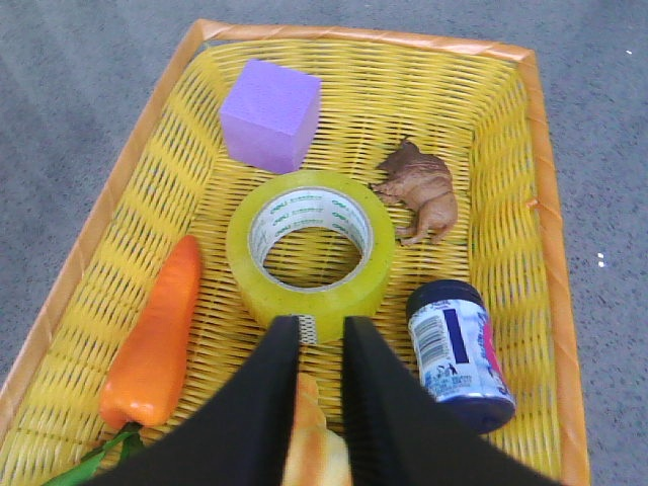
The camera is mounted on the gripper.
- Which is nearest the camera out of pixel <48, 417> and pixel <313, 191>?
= pixel <48, 417>
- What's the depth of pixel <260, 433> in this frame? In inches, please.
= 2.8
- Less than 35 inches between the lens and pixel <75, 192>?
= Yes
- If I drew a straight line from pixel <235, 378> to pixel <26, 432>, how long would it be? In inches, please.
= 9.1
